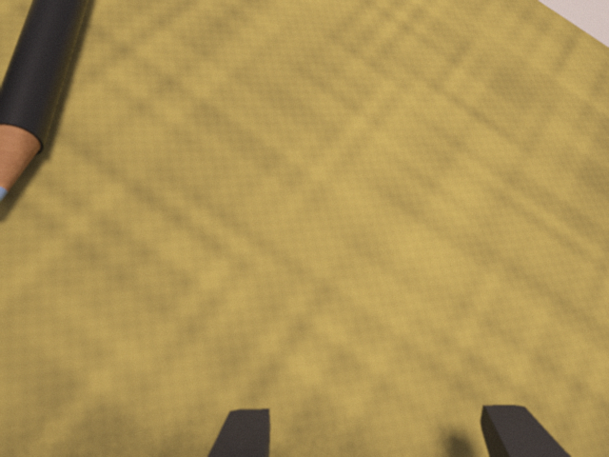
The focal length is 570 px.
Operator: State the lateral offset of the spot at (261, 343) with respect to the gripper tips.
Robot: 0.7 inches to the left.
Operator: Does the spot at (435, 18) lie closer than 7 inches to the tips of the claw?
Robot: Yes.
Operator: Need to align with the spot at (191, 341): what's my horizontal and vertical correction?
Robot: 1.1 inches to the left, 0.1 inches up.
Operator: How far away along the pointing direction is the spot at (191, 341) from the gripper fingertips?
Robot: Around 0.5 inches.
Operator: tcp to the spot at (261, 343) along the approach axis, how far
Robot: Around 0.6 inches.
